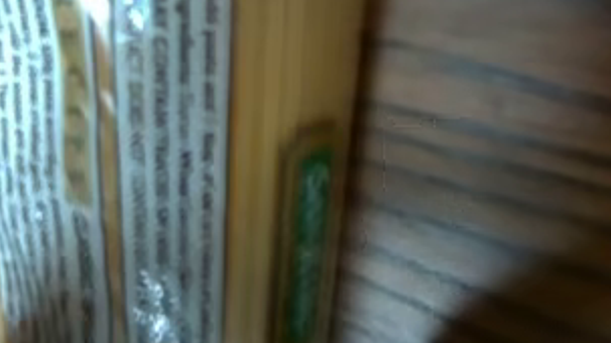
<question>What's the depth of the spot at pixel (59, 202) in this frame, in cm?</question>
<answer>7 cm, roughly.</answer>
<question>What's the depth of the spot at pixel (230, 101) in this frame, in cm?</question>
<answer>7 cm, roughly.</answer>
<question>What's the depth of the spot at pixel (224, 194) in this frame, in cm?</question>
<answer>7 cm, roughly.</answer>
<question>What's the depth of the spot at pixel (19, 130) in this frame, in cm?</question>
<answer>7 cm, roughly.</answer>
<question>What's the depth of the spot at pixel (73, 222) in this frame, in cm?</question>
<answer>7 cm, roughly.</answer>
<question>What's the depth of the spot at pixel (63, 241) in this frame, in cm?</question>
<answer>7 cm, roughly.</answer>
